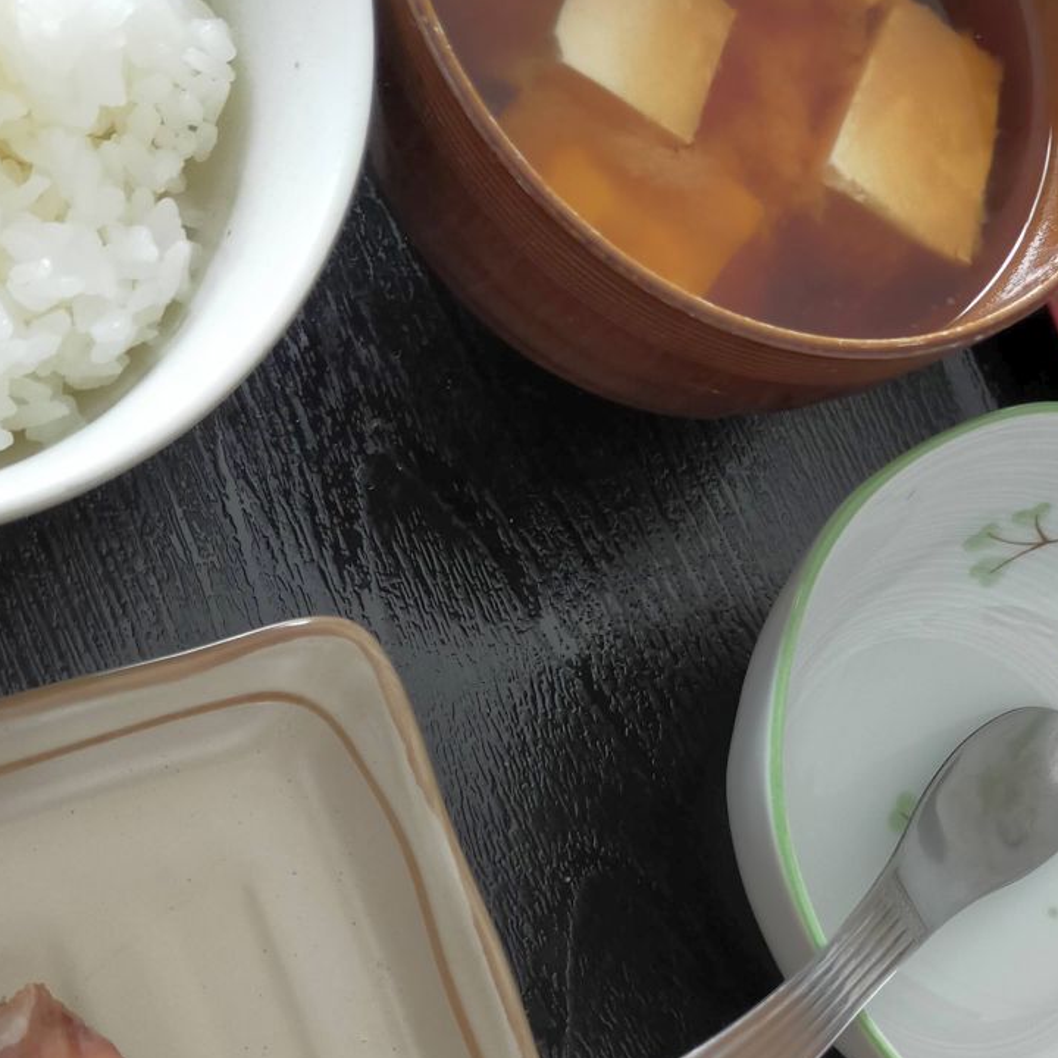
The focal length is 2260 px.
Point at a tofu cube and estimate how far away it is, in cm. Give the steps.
Position in the image: (920, 132)
Edge pixels: (919, 3), (927, 250)
Size in pixels = √((927 - 919)² + (250 - 3)²) = 247 px
Physical size ≈ 3.5 cm
Depth = focal length · physical size / size in pixels = 2260 · 3.5 / 247 = 32.0 cm
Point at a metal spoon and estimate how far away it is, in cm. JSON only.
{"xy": [892, 917], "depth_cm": 31.5}
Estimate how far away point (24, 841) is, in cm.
31.0
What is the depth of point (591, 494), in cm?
33.5
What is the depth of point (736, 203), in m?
0.31
